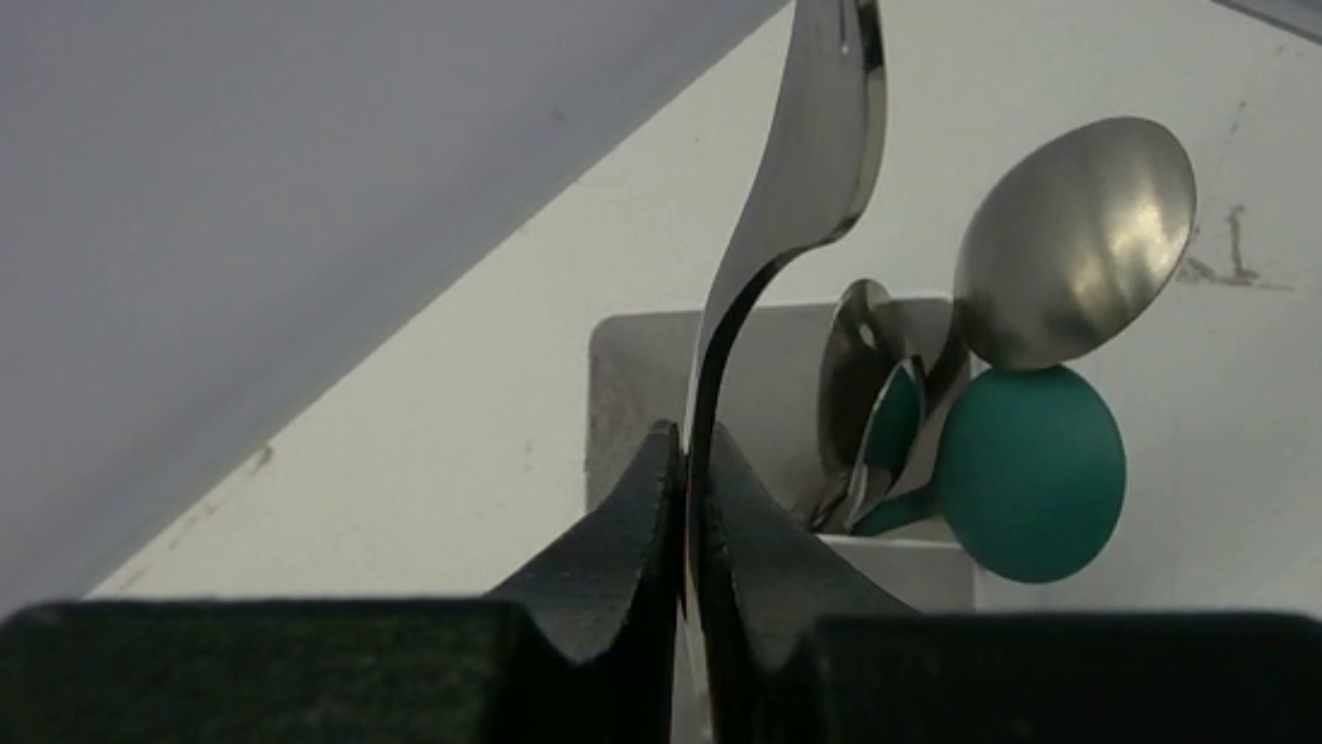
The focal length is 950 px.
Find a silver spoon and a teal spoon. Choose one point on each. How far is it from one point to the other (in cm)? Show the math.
Silver spoon: pixel (1077, 241), depth ≈ 16.7 cm
Teal spoon: pixel (1029, 470), depth ≈ 16.9 cm
Gap across the image ≈ 4.1 cm
Depth gap = 16.9 - 16.7 = 0.2 cm
Straight-line distance = sqrt(gap across the image^2 + depth gap^2) = sqrt(4.1^2 + 0.2^2) = 4.1 cm
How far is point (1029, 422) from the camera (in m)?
0.171
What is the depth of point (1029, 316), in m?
0.171
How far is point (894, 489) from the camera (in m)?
0.195
